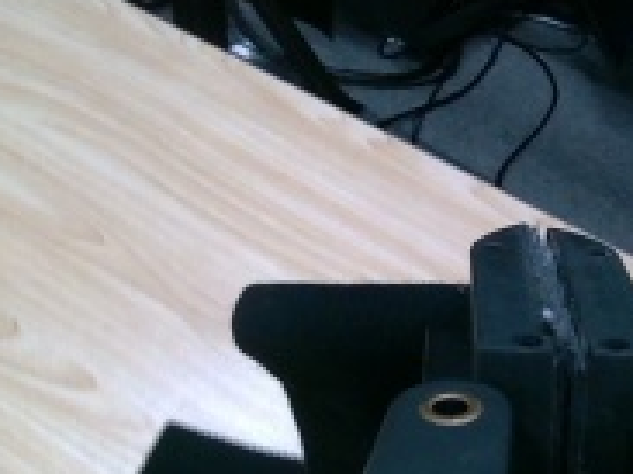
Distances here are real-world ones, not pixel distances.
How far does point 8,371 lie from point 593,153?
1.36 meters

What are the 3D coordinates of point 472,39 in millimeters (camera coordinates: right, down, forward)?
(376, -475, 1791)

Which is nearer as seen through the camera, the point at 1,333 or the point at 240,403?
the point at 240,403

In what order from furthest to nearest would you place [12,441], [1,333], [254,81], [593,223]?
[593,223]
[254,81]
[1,333]
[12,441]

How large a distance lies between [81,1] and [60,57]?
0.252 feet

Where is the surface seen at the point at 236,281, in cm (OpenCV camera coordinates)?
(-3.8, 2.3, 39.8)

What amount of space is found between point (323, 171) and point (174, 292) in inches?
4.74

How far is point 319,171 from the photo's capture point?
18.17 inches

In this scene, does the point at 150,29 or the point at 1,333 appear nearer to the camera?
the point at 1,333

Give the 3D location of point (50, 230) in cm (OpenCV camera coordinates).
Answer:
(-13.4, -0.3, 42.6)

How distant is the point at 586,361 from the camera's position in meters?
0.07

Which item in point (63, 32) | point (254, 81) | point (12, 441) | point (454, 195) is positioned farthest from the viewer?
point (63, 32)

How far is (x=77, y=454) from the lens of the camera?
1.084 feet

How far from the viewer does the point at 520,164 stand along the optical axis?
1.47 metres

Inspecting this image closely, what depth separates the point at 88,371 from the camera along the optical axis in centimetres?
36.1

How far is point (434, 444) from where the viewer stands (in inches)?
2.57

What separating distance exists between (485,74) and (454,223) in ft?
4.46

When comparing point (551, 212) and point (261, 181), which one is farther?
point (551, 212)

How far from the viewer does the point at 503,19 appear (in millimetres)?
1808

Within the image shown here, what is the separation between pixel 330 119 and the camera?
50.0 centimetres

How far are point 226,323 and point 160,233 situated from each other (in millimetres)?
73

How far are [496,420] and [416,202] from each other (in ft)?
1.25

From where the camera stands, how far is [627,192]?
1411 mm
